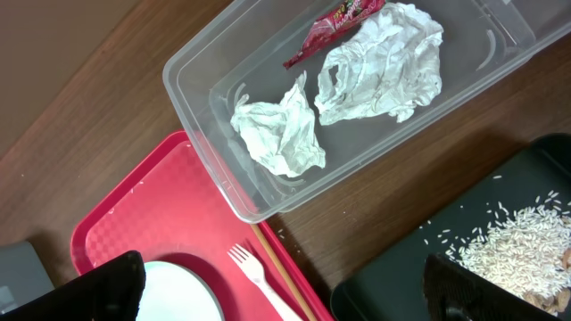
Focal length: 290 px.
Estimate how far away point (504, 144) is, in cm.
28.6
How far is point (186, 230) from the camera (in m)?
0.39
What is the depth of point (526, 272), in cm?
27.3
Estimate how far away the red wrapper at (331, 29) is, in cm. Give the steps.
Physical size: about 3.0 cm
Edges: (323, 16), (337, 38)
Apparent size = sqrt((337 - 323)^2 + (38 - 16)^2) = 26 px
Depth = focal length * physical size / apparent size = 290 * 3.0 / 26 = 33.5 cm
